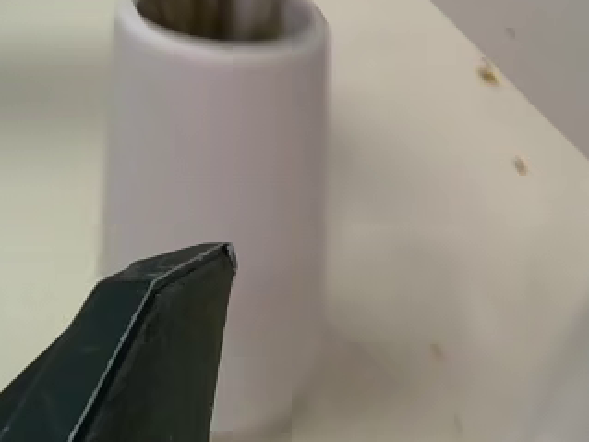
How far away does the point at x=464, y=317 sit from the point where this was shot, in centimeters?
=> 31.5
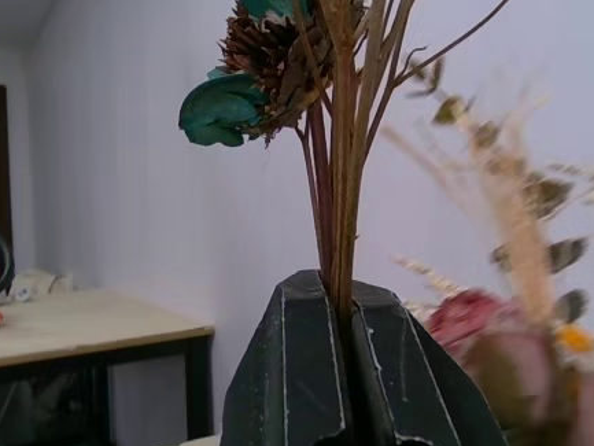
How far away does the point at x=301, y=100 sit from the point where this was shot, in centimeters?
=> 9.7
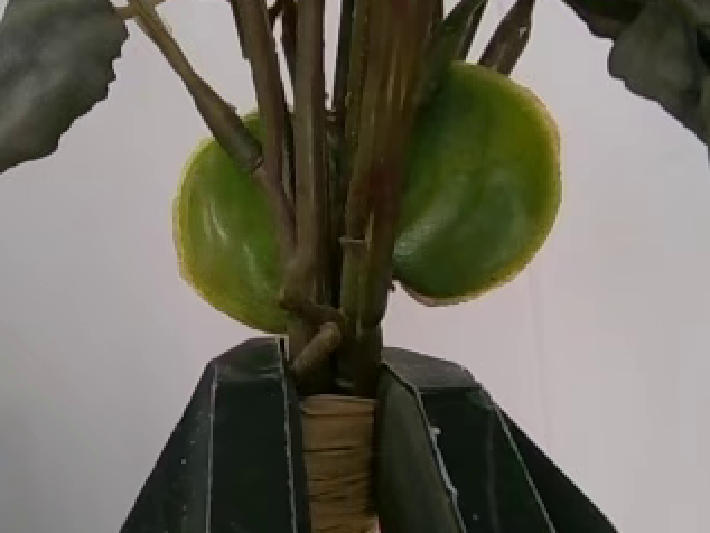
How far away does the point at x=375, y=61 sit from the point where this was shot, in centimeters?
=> 9.1
